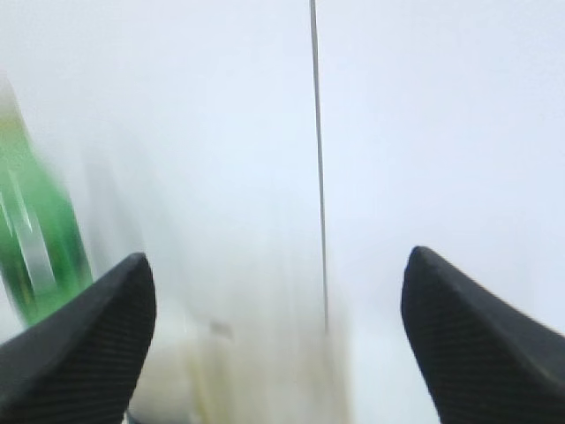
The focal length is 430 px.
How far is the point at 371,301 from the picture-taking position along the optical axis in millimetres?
229

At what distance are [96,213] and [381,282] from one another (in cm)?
19.8

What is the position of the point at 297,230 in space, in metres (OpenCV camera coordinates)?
(0.008, 0.023, 0.282)

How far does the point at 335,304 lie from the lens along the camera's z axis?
23.1cm

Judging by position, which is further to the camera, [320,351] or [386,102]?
[386,102]

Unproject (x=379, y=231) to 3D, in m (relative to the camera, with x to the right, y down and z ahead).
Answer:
(0.059, 0.022, 0.268)

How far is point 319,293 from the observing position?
241 mm

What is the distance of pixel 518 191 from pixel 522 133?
0.135 feet

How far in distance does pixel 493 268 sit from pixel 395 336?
69mm

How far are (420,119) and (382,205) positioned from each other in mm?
64

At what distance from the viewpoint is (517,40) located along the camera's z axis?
0.957 feet

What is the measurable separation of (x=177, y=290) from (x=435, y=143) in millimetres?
192

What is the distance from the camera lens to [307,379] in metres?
0.20

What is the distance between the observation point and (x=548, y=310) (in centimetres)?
21.0

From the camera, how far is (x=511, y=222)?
26.0cm

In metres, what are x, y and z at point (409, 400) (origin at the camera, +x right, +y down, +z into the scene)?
(0.053, 0.087, 0.186)

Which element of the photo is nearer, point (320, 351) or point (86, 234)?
point (320, 351)

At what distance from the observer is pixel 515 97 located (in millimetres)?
293

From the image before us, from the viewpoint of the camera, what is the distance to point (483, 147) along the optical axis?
0.951 ft

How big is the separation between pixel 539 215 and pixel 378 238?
97mm
